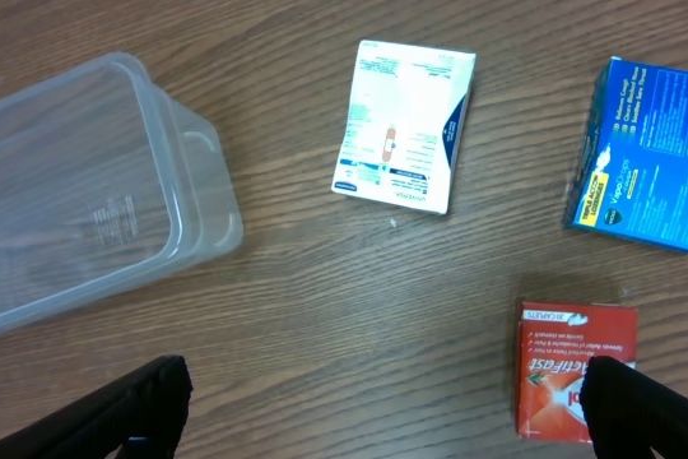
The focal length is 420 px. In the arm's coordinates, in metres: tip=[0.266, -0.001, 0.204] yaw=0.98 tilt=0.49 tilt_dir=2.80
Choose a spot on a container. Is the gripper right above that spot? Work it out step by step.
Container: at (107, 211)
Spot straight below the gripper: (420, 286)
Gap right in the picture ≈ -0.270 m
Gap up in the picture ≈ 0.060 m
Picture right, in the arm's axes = (cos(yaw), sin(yaw)) = (cos(0.98), sin(0.98)) = (0.557, 0.830)
Picture up, in the arm's axes = (-sin(yaw), cos(yaw)) = (-0.830, 0.557)
Move = gap right × picture right + gap up × picture up = -0.270 × (0.557, 0.830) + 0.060 × (-0.830, 0.557) = (-0.200, -0.191) m
New position = tip + move = (0.266, -0.001) + (-0.200, -0.191) = (0.066, -0.192) m
Distance to move = √((-0.200)² + (-0.191)²) = 0.277 m
Lined up (within 0.02 m)? 0.277 ≥ 0.02, so no
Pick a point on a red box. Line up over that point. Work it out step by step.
Red box: at (568, 333)
Spot straight below the gripper: (420, 286)
Gap right in the picture ≈ 0.096 m
Gap up in the picture ≈ -0.026 m
Picture right, in the arm's axes = (cos(yaw), sin(yaw)) = (cos(0.98), sin(0.98)) = (0.557, 0.830)
Picture up, in the arm's axes = (-sin(yaw), cos(yaw)) = (-0.830, 0.557)
Move = gap right × picture right + gap up × picture up = 0.096 × (0.557, 0.830) + (-0.026) × (-0.830, 0.557) = (0.075, 0.065) m
New position = tip + move = (0.266, -0.001) + (0.075, 0.065) = (0.341, 0.064) m
Distance to move = √(0.075² + 0.065²) = 0.099 m
Lined up before the move (within 0.02 m)? 0.099 ≥ 0.02, so no
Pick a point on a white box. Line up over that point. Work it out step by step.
White box: at (413, 78)
Spot straight below the gripper: (420, 286)
Gap right in the picture ≈ -0.003 m
Gap up in the picture ≈ 0.144 m
Picture right, in the arm's axes = (cos(yaw), sin(yaw)) = (cos(0.98), sin(0.98)) = (0.557, 0.830)
Picture up, in the arm's axes = (-sin(yaw), cos(yaw)) = (-0.830, 0.557)
Move = gap right × picture right + gap up × picture up = -0.003 × (0.557, 0.830) + 0.144 × (-0.830, 0.557) = (-0.121, 0.078) m
New position = tip + move = (0.266, -0.001) + (-0.121, 0.078) = (0.145, 0.077) m
Distance to move = √((-0.121)² + 0.078²) = 0.144 m
Lined up before the move (within 0.02 m)? 0.144 ≥ 0.02, so no
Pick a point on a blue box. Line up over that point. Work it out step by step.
Blue box: at (665, 114)
Spot straight below the gripper: (420, 286)
Gap right in the picture ≈ 0.157 m
Gap up in the picture ≈ 0.114 m
Picture right, in the arm's axes = (cos(yaw), sin(yaw)) = (cos(0.98), sin(0.98)) = (0.557, 0.830)
Picture up, in the arm's axes = (-sin(yaw), cos(yaw)) = (-0.830, 0.557)
Move = gap right × picture right + gap up × picture up = 0.157 × (0.557, 0.830) + 0.114 × (-0.830, 0.557) = (-0.007, 0.194) m
New position = tip + move = (0.266, -0.001) + (-0.007, 0.194) = (0.259, 0.193) m
Distance to move = √((-0.007)² + 0.194²) = 0.194 m
Lined up before the move (within 0.02 m)? 0.194 ≥ 0.02, so no
